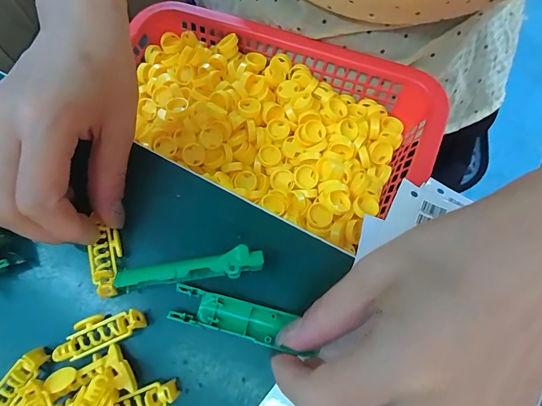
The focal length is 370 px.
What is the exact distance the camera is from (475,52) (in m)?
0.341

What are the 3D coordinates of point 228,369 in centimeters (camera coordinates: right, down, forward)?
(-2.3, 8.8, 19.3)

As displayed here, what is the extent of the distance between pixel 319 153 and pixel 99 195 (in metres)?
0.177

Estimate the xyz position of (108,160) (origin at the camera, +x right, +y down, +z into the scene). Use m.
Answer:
(-0.088, -0.023, 0.192)

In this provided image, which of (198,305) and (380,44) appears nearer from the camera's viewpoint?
(198,305)

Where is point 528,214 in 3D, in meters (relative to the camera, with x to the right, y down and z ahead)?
(0.097, 0.004, 0.149)

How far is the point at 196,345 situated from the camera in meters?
0.195

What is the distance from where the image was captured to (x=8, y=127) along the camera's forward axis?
154mm

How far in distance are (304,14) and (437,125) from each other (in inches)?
5.49

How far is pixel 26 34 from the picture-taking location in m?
0.672

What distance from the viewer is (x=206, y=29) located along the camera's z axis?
1.117ft

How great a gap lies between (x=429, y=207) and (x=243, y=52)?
21.5cm

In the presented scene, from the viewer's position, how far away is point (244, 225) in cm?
21.7

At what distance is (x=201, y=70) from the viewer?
33.1cm

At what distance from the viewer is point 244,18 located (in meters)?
0.328

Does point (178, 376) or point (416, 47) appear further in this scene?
point (416, 47)

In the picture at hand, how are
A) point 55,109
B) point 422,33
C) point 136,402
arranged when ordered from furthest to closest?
point 422,33 → point 136,402 → point 55,109

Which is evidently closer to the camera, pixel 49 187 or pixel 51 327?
pixel 49 187

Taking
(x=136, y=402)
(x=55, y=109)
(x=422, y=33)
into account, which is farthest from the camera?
(x=422, y=33)

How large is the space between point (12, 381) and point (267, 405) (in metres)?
0.130

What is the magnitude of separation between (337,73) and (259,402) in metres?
0.262

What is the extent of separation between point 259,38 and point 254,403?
28.8 centimetres

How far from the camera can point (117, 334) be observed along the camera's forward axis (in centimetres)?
18.6
